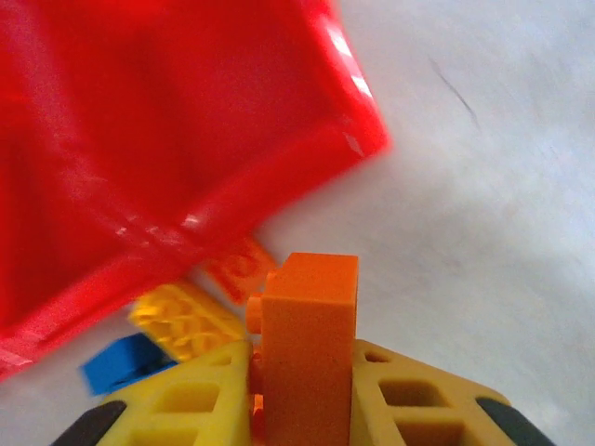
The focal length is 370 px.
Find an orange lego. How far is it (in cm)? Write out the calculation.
Position in the image: (302, 315)
Endpoints: (262, 348), (351, 351)
Size in the image = √((351 − 262)² + (351 − 348)²) = 89 px
Physical size ≈ 1.8 cm
Depth = focal length × physical size ÷ size in the image = 370 × 1.8 ÷ 89 = 7.5 cm
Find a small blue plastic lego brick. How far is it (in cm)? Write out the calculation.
Position in the image: (133, 358)
Endpoints: (85, 378), (158, 347)
Size in the image = √((158 − 85)² + (378 − 347)²) = 79 px
Physical size ≈ 4.2 cm
Depth = focal length × physical size ÷ size in the image = 370 × 4.2 ÷ 79 = 19.7 cm
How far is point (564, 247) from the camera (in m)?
0.168
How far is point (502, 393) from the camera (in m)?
0.171
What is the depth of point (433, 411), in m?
0.060
